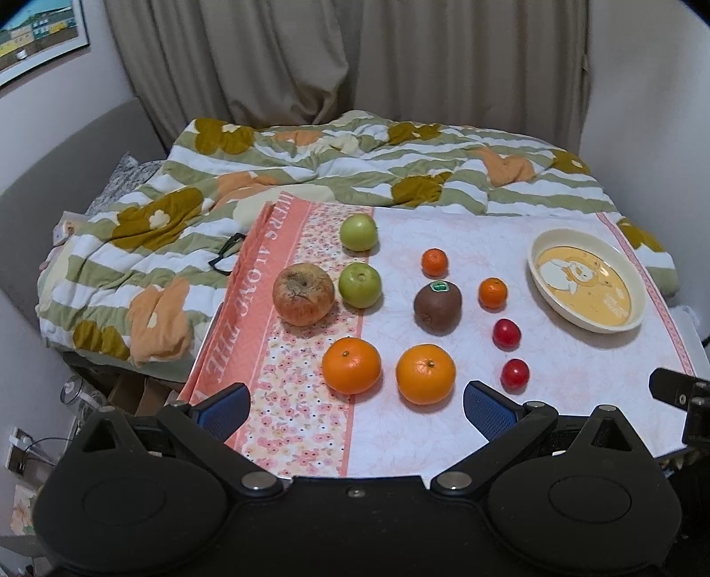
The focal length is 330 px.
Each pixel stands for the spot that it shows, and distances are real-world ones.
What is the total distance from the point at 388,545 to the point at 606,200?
3.990ft

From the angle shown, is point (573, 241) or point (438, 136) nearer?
point (573, 241)

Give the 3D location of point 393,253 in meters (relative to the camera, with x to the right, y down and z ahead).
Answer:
(0.053, -0.081, 0.472)

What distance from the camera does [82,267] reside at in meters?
0.713

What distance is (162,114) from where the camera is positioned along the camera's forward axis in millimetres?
1257

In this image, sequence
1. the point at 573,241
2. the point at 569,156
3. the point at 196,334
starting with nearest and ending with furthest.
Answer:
the point at 573,241
the point at 196,334
the point at 569,156

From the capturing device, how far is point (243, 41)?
101.8cm

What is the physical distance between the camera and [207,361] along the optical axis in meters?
0.333

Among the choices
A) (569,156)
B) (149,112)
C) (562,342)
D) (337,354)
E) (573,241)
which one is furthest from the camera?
(149,112)

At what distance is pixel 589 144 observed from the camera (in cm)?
109.5

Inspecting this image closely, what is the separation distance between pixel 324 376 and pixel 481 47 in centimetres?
153.2

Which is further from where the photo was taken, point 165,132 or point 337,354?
point 165,132

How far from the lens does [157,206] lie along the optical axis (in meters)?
0.902

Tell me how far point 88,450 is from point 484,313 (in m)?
0.401

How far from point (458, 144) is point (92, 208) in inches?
56.37

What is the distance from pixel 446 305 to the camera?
1.178 ft

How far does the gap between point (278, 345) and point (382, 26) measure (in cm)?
141.6

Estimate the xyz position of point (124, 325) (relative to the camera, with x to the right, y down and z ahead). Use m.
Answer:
(-0.610, 0.042, 0.717)

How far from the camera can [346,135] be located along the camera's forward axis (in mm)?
1163

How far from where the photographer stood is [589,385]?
306 millimetres

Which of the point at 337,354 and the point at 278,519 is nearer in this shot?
the point at 278,519

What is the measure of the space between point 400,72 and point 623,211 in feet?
3.735

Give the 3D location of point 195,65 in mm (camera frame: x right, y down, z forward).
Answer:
(-755, -1140, 1096)
